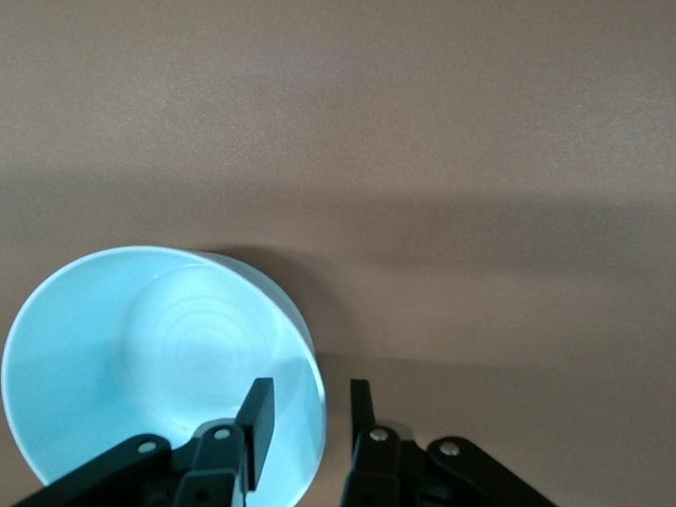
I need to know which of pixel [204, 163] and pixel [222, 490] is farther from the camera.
I think pixel [204, 163].
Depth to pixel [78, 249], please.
Roughly 180 mm from the viewpoint.
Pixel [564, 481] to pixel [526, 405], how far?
The distance is about 42 mm.
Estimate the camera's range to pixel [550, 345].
Roughly 172 mm.
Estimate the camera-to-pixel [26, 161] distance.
I'd estimate 174 mm.
